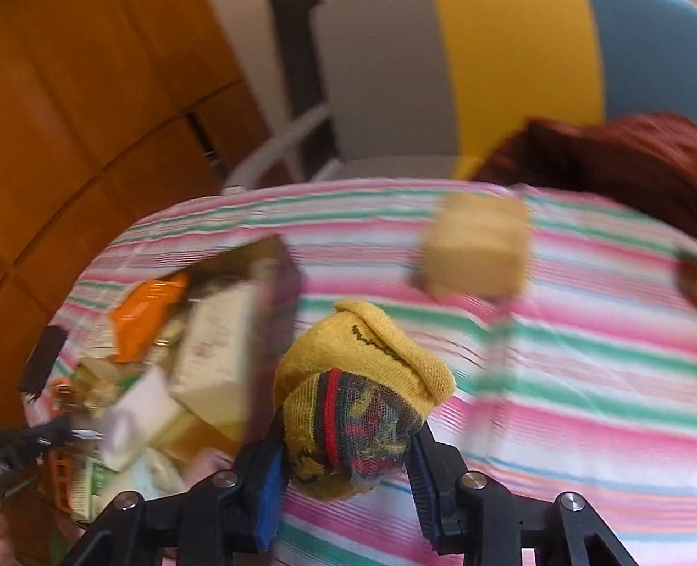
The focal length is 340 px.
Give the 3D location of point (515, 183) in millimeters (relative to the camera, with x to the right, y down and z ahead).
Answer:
(300, -188, 545)

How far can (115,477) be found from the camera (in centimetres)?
17.8

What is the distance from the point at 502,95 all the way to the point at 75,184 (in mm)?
1142

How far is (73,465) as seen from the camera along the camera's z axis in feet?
0.658

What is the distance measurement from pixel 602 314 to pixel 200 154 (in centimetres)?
126.2

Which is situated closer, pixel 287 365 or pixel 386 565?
pixel 287 365

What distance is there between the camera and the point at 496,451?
166 mm

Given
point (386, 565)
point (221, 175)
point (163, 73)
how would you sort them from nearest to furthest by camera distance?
point (386, 565) < point (163, 73) < point (221, 175)

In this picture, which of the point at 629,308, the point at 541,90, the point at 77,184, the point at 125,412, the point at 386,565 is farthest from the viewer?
the point at 77,184

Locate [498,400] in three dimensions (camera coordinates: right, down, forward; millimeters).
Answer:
(95, 71, 189)

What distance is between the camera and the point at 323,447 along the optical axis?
83 millimetres

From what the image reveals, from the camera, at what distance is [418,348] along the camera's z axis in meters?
0.110

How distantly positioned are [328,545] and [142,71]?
4.225 feet

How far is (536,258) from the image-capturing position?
26.1 centimetres

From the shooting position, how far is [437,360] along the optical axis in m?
0.108

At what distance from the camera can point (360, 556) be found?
142mm

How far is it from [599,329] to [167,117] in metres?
1.255

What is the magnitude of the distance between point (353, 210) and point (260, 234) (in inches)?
4.95

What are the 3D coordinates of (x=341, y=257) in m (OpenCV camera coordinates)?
(-0.007, -0.025, 0.336)

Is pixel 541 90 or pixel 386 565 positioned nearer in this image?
pixel 386 565

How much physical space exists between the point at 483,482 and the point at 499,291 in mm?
185

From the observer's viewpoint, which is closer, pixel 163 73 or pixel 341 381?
pixel 341 381

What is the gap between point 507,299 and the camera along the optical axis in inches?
9.50
